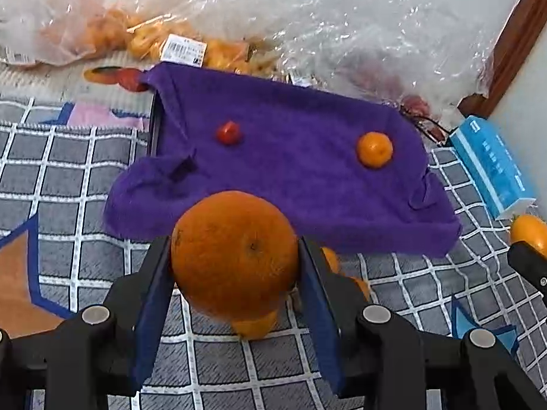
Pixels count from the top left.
Operator: If the camera's near clipping plane were pushed steadily outward, which of the small red fruit at pixel (229,135) or the large orange at pixel (232,245) would get clipped first?
Robot: the large orange
Operator: With two side-by-side cameras at this spot, which would have the bigger pixel offset between views: the small red fruit at pixel (229,135) or the large orange at pixel (232,245)?
Robot: the large orange
